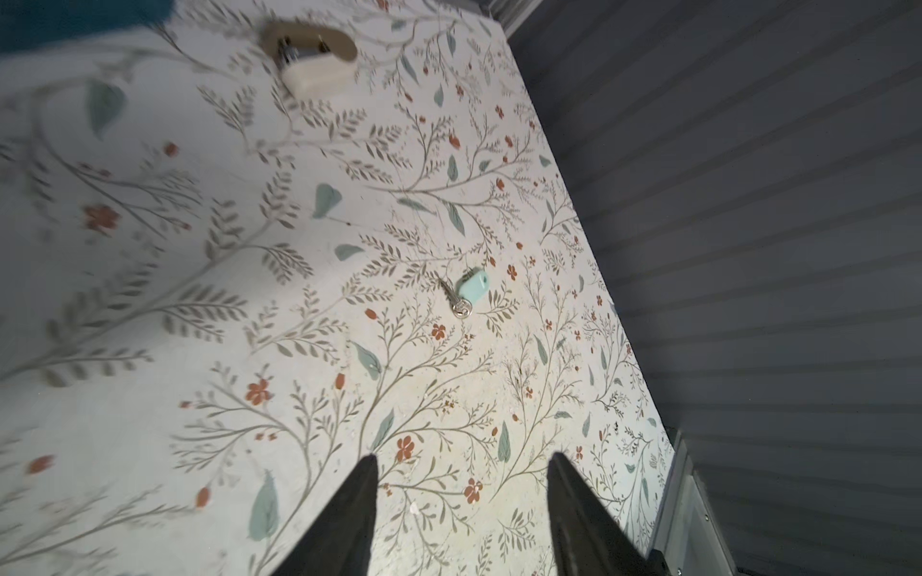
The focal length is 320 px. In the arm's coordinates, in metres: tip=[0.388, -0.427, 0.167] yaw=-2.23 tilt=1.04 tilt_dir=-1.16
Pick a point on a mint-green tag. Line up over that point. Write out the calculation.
Mint-green tag: pixel (474, 287)
Spot straight below the gripper: (304, 452)
Gap right in the picture ~ 0.133 m
Gap up in the picture ~ 0.134 m
Picture right, in the arm's axes = (cos(yaw), sin(yaw)) = (cos(-2.23), sin(-2.23)) = (-0.612, -0.790)
Picture up, in the arm's axes = (-sin(yaw), cos(yaw)) = (0.790, -0.612)
Move = gap right * picture right + gap up * picture up = 0.133 * (-0.612, -0.790) + 0.134 * (0.790, -0.612) = (0.024, -0.187) m
New position = tip + move = (0.388, -0.427) + (0.024, -0.187) = (0.412, -0.614) m
Length of the move = sqrt(0.024**2 + (-0.187)**2) = 0.189 m
Already lined up (within 0.02 m)? 0.189 >= 0.02, so no
